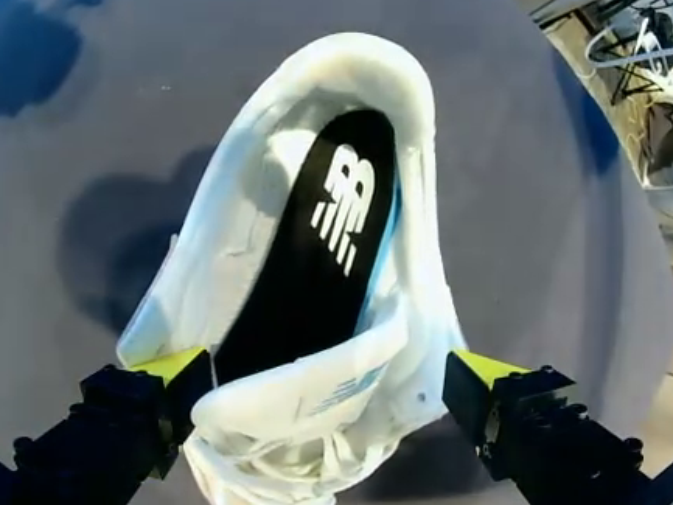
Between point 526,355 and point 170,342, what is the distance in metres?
0.287

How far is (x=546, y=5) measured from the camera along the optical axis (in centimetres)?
42.4

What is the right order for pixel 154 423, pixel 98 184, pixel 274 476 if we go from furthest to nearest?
pixel 98 184
pixel 274 476
pixel 154 423

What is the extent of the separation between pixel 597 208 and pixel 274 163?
1.135ft

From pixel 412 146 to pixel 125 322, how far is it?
0.640 feet

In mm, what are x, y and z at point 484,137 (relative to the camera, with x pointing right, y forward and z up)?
(118, 230, 89)

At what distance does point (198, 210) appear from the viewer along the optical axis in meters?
0.107

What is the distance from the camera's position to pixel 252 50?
18.4cm

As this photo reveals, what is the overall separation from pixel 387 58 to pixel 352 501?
12.10 inches

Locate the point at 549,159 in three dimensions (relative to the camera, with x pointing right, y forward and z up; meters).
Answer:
(0.199, 0.250, 0.083)

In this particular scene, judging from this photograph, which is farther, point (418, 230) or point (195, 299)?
point (418, 230)

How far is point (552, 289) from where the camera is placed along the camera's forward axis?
0.259 meters

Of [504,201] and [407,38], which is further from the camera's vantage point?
[504,201]

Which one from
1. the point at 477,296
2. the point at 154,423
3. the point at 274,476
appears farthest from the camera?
the point at 477,296

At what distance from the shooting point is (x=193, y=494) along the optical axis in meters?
0.192

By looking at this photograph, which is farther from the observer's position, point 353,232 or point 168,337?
point 353,232

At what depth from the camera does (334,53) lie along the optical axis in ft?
0.298

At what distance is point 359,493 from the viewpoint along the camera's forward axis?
225mm

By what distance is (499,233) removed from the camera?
0.238 metres

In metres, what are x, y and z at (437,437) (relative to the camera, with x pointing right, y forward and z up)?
(0.085, 0.238, -0.158)

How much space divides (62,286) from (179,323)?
150mm

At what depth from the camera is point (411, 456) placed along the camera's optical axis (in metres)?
0.233
